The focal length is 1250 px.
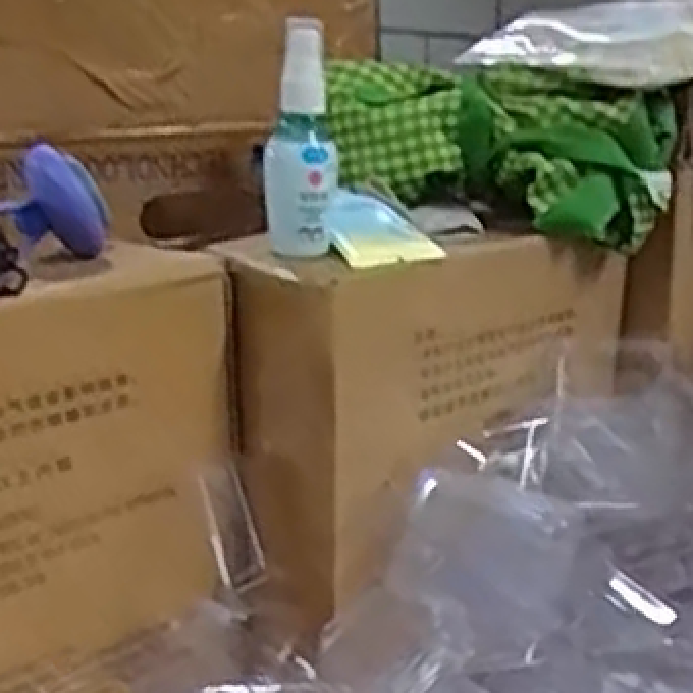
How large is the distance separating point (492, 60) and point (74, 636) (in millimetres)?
430

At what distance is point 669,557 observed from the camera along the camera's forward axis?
0.677 m

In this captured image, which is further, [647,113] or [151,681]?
[647,113]

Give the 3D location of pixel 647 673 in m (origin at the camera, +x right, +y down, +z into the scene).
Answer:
(0.164, 0.178, 0.661)

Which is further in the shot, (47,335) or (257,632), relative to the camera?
(257,632)

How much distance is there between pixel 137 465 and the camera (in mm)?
656

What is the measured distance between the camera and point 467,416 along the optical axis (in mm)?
738

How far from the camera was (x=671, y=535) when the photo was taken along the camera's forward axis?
2.225 feet

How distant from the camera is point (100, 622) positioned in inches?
25.75

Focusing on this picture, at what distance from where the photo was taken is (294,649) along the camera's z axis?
671 millimetres

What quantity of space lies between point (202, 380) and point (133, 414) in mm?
45

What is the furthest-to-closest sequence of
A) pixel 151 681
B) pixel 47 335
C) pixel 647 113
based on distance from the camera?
pixel 647 113, pixel 151 681, pixel 47 335

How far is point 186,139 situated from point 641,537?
420mm

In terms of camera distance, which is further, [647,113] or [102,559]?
[647,113]

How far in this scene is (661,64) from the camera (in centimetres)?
74.2

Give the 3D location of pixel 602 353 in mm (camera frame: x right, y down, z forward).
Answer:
(173, 5, 845)

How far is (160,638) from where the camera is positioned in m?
0.677

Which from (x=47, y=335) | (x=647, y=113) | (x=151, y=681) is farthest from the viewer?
(x=647, y=113)

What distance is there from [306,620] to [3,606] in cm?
16.1

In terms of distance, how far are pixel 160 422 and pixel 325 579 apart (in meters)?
0.124

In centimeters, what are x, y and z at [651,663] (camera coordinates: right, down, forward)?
(16.6, 17.2, 66.3)

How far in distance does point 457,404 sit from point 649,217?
0.171 m

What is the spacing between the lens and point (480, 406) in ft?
2.444
